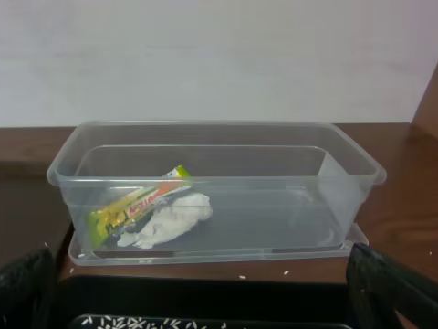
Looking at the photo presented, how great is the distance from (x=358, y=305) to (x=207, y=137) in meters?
0.305

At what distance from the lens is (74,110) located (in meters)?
0.563

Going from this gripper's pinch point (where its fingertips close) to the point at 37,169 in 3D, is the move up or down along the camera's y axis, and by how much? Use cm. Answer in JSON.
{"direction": "up", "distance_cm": 2.7}

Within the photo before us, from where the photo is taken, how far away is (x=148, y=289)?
0.245 metres

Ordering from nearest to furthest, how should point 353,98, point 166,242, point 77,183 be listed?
point 77,183
point 166,242
point 353,98

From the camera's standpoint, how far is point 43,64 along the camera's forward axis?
0.513 m

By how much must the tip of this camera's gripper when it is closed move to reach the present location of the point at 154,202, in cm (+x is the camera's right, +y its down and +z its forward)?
(-5.3, 0.1, 17.9)

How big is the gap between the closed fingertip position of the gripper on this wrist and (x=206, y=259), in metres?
0.226

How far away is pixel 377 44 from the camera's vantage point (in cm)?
59.7

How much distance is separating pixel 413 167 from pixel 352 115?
188 millimetres

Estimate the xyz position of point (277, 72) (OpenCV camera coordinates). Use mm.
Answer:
(113, -181, 593)

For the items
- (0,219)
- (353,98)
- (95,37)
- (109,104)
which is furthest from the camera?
(353,98)

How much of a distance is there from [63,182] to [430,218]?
0.442m

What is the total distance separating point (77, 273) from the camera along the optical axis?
27.9 centimetres

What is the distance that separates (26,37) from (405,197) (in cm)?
65.8

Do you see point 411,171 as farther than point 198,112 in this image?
No

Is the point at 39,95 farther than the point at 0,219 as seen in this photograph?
Yes

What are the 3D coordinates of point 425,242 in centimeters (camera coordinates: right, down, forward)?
(24.1, 9.2, 36.5)

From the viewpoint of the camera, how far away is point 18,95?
531 mm

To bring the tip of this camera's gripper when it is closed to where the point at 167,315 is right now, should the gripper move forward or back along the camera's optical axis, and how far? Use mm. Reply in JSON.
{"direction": "forward", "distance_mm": 158}

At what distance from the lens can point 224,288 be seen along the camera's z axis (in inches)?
9.80

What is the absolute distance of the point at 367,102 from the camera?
66.0 centimetres

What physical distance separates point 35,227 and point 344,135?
1.242 ft

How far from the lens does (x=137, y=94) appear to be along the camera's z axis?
0.569 meters

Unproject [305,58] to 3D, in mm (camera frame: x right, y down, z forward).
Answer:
(166, -205, 589)

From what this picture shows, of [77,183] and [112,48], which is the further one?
[112,48]

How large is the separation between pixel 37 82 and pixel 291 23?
48.4cm
